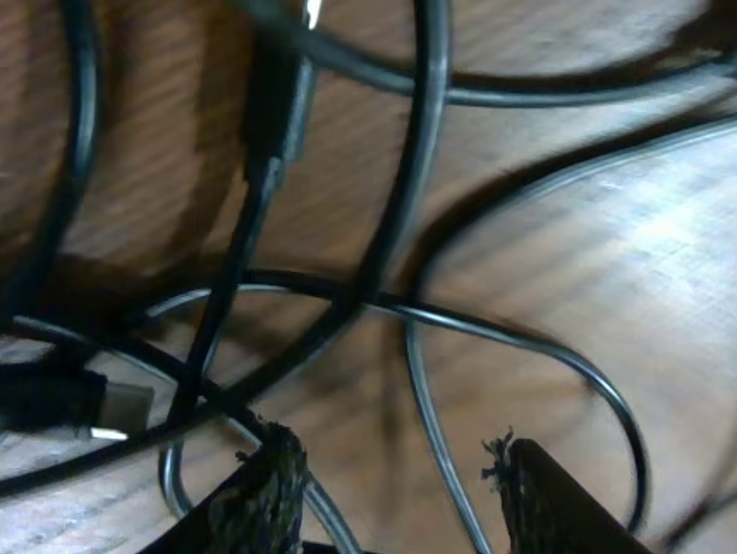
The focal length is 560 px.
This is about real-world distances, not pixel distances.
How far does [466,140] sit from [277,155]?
3.2cm

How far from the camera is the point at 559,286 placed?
11.3 cm

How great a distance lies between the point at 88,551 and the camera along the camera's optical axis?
118 millimetres

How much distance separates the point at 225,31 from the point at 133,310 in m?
0.05

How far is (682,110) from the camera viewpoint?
100mm

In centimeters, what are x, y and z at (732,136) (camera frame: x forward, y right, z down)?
(10.5, 7.3, -2.8)

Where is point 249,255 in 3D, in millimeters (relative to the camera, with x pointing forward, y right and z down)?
(92, -19, -3)

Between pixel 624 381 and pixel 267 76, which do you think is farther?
pixel 624 381

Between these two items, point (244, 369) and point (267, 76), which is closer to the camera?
point (267, 76)

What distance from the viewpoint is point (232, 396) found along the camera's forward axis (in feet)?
0.34

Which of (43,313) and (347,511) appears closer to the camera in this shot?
(43,313)

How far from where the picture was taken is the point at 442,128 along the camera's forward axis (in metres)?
0.09

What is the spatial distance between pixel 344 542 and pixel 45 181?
96 mm

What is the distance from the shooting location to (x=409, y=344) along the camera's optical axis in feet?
0.36

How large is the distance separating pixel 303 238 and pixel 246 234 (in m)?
0.01

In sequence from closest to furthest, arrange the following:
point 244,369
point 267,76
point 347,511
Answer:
point 267,76, point 244,369, point 347,511

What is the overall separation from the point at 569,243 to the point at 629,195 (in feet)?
0.05

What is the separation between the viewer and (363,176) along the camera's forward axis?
92 mm

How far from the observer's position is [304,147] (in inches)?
3.46

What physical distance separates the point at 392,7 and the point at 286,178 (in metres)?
0.03

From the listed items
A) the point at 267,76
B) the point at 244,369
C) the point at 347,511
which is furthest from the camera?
the point at 347,511

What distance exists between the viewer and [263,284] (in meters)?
0.10

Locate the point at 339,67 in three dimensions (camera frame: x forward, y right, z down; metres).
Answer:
(0.082, -0.004, -0.031)
